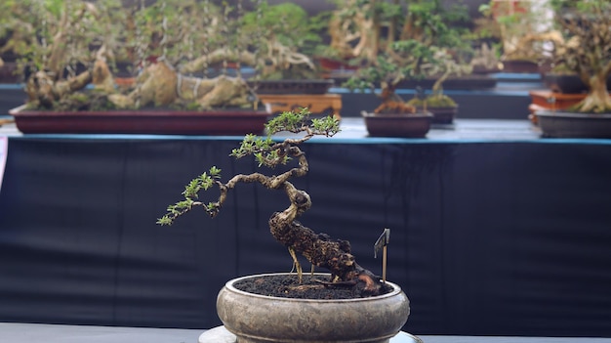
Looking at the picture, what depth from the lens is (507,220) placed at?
3203 millimetres

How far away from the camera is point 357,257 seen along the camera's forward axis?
128 inches

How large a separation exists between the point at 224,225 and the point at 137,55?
2368mm

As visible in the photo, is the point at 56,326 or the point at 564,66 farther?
the point at 564,66

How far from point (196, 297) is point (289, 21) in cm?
327

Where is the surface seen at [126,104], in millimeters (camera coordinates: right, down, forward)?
(-791, -298, 3768)

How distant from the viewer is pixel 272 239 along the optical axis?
10.6ft

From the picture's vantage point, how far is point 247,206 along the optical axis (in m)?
3.25

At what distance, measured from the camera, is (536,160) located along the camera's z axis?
10.5 ft

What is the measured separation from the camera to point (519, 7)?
8.00 metres

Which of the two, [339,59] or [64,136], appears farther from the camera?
[339,59]

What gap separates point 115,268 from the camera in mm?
3262

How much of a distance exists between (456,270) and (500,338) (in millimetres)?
303

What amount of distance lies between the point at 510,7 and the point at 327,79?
2.97 meters

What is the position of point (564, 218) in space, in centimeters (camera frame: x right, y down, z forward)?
(97, 18, 319)

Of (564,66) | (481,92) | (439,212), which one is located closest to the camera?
(439,212)

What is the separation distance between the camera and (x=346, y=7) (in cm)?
674

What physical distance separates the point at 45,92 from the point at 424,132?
1.69 m

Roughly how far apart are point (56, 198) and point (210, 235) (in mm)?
610

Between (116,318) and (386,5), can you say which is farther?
(386,5)

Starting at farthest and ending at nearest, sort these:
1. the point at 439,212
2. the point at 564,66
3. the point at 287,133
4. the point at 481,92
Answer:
the point at 481,92
the point at 564,66
the point at 287,133
the point at 439,212

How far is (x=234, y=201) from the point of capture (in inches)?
128

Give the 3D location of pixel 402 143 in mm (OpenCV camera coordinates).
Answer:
(369, -108, 3244)
